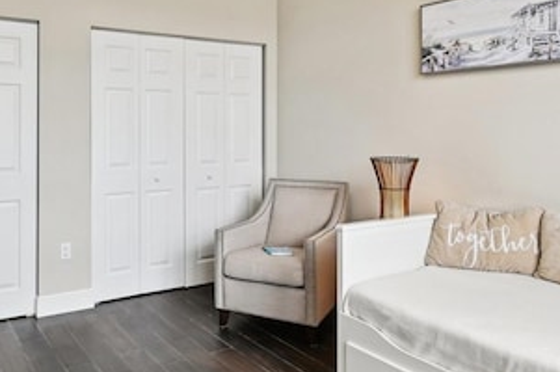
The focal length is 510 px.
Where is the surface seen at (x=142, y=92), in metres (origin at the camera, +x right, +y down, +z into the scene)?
(-1.04, -0.71, 3.71)

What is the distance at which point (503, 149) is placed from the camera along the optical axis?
2.82m

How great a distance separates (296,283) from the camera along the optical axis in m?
3.05

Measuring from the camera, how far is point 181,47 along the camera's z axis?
386 centimetres

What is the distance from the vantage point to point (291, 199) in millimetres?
3829

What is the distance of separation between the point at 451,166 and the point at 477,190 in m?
0.20

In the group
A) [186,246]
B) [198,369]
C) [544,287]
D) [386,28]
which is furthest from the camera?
[186,246]

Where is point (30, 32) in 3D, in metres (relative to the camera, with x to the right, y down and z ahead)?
(-1.67, -1.02, 3.20)

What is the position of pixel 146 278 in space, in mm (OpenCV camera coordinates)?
(-1028, 686, 3891)

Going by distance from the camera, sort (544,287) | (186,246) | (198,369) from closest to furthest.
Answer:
(544,287) → (198,369) → (186,246)

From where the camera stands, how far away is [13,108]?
3178 millimetres

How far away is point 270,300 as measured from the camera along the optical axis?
10.4 ft

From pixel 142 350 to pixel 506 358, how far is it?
1.96 meters

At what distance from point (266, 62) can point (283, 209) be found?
1336 millimetres

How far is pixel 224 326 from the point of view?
3.34 m

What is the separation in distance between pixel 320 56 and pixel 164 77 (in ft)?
3.99

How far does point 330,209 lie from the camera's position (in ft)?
12.0

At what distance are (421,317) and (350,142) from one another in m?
1.84

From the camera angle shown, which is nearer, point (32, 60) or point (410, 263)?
point (410, 263)

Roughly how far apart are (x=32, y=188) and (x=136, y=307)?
3.59ft

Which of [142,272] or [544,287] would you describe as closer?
[544,287]

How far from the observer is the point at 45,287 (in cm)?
339

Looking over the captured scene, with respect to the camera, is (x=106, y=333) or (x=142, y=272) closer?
(x=106, y=333)
